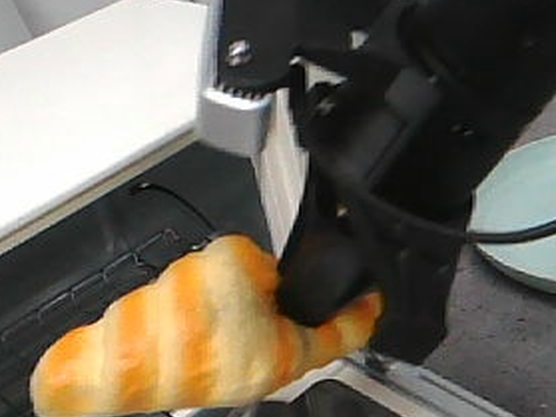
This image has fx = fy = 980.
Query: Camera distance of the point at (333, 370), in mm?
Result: Close to 551 mm.
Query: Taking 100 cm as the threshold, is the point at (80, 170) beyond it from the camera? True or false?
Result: false
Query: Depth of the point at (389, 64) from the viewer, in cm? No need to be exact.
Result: I'd say 32 cm.
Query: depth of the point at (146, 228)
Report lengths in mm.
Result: Looks like 656 mm.
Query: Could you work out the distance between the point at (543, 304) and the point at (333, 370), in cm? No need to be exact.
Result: I'd say 15 cm.
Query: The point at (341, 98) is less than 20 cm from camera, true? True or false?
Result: false
